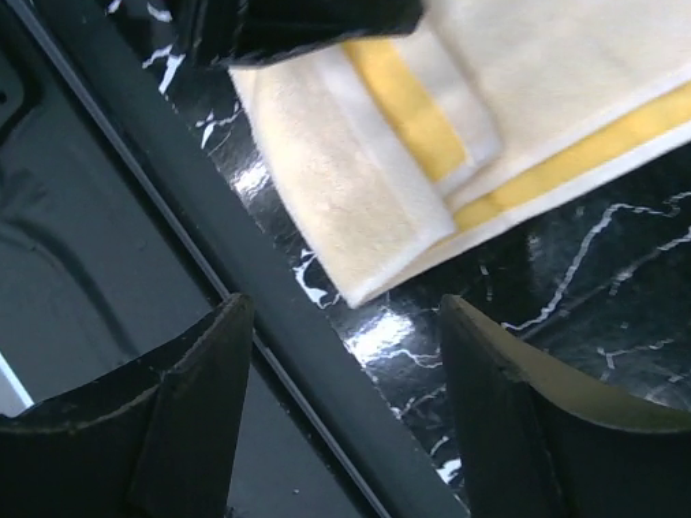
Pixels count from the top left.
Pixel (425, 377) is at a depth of 24.3 cm.
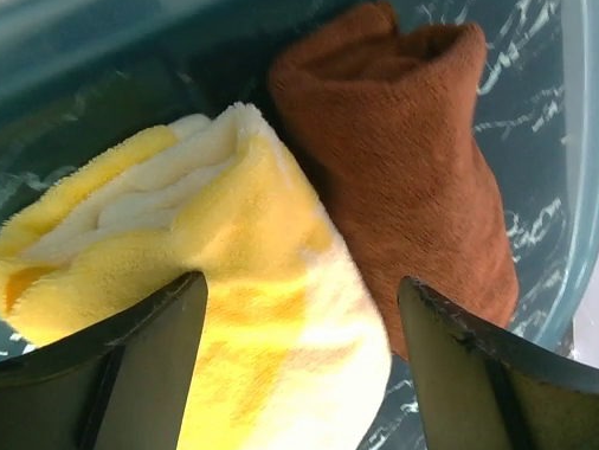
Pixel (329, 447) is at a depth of 19.1 cm.
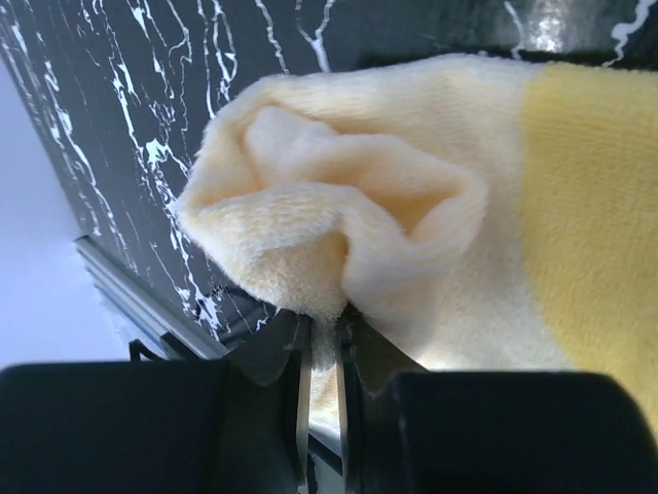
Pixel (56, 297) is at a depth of 50.7 cm.
